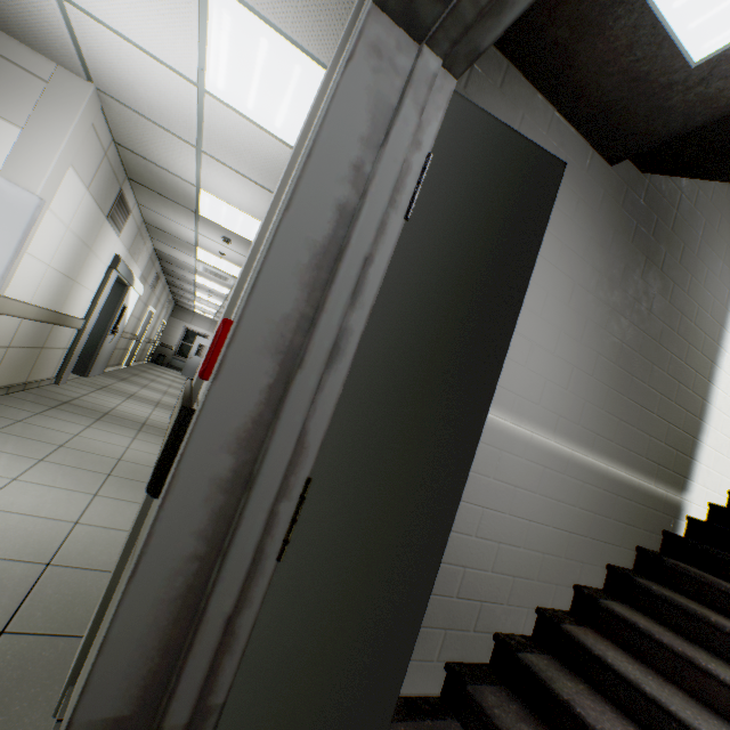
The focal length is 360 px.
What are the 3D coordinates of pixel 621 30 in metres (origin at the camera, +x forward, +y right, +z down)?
(1.71, 1.20, -1.57)

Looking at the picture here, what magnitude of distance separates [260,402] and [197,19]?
118 inches

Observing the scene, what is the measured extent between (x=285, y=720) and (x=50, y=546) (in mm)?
2021

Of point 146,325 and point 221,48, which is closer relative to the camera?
point 221,48

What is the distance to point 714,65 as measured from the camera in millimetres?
1714

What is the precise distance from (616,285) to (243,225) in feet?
16.1

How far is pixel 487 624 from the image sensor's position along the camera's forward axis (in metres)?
2.09

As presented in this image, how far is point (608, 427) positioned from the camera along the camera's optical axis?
2504 mm

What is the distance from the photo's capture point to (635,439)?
265 centimetres

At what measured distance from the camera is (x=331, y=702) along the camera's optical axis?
30.5 inches

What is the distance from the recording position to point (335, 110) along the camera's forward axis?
76cm

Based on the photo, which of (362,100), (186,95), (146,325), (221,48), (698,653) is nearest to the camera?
(362,100)

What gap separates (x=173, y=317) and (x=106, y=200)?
1631cm

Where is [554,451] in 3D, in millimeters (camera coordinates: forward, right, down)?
(2281, 1187, 538)

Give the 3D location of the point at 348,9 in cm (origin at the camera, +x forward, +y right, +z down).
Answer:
(199, -9, -194)

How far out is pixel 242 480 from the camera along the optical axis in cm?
70

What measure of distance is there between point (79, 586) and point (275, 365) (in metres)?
1.95

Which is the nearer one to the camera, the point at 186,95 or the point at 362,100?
the point at 362,100

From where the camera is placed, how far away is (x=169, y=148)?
4.09m

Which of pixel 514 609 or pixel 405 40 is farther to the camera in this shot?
pixel 514 609

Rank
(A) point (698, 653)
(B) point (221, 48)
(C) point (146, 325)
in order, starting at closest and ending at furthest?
(A) point (698, 653) < (B) point (221, 48) < (C) point (146, 325)

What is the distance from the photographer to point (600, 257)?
2408 millimetres

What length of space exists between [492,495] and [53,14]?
4659 mm
